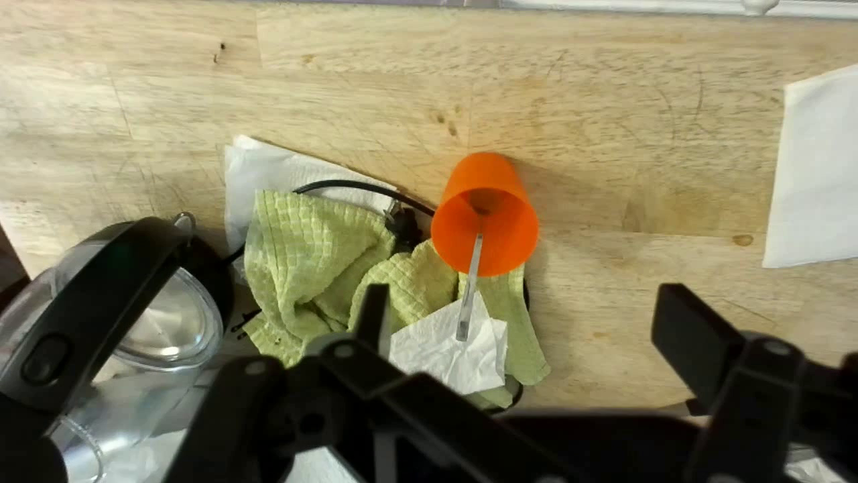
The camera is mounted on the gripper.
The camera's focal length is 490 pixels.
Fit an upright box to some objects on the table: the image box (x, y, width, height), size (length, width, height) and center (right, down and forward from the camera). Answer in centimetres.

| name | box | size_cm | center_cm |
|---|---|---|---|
| orange plastic cup | [431, 152, 107, 124] | [6.6, 6.6, 9.6] | [4.0, -3.0, 36.6] |

